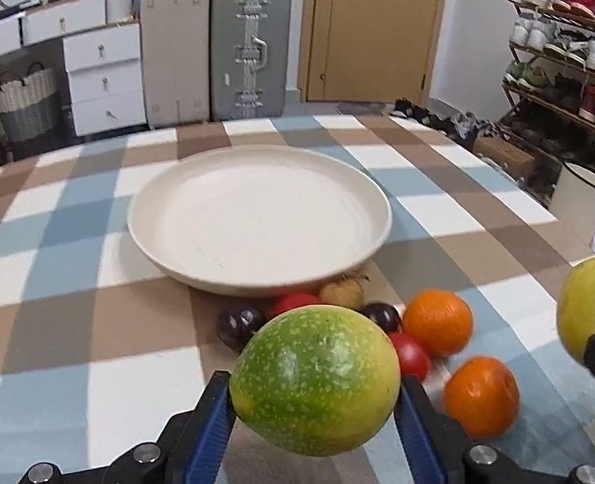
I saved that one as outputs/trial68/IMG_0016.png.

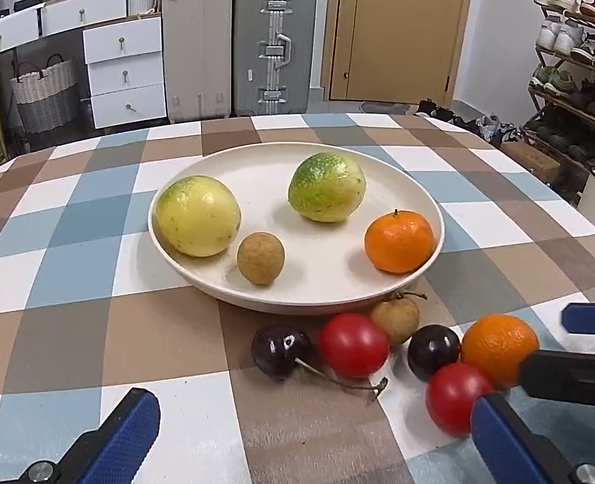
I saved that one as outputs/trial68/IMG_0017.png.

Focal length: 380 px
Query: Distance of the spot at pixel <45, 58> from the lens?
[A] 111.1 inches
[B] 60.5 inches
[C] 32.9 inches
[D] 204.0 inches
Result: [B] 60.5 inches
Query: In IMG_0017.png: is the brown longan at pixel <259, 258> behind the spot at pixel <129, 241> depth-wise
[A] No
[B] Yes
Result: [A] No
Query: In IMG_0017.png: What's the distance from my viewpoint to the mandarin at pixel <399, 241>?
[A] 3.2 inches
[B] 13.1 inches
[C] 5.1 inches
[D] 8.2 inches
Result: [D] 8.2 inches
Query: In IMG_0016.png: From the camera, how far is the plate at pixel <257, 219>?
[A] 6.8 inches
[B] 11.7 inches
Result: [B] 11.7 inches
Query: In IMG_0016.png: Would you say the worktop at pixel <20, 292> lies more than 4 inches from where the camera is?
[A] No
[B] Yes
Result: [B] Yes
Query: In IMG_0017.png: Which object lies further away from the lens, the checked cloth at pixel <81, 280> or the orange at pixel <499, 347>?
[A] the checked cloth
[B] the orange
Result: [A] the checked cloth
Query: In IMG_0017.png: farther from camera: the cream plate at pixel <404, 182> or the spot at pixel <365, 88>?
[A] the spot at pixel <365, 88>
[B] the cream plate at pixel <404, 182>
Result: [A] the spot at pixel <365, 88>
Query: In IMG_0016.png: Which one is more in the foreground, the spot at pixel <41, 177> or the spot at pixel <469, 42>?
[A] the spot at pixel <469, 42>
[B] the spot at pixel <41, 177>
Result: [B] the spot at pixel <41, 177>
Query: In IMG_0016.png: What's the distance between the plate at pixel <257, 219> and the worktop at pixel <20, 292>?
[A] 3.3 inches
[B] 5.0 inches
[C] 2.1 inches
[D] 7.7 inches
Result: [D] 7.7 inches
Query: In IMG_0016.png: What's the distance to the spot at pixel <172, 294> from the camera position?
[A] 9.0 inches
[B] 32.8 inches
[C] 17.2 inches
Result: [A] 9.0 inches
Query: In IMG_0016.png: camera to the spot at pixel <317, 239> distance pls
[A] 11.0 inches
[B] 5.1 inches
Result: [A] 11.0 inches
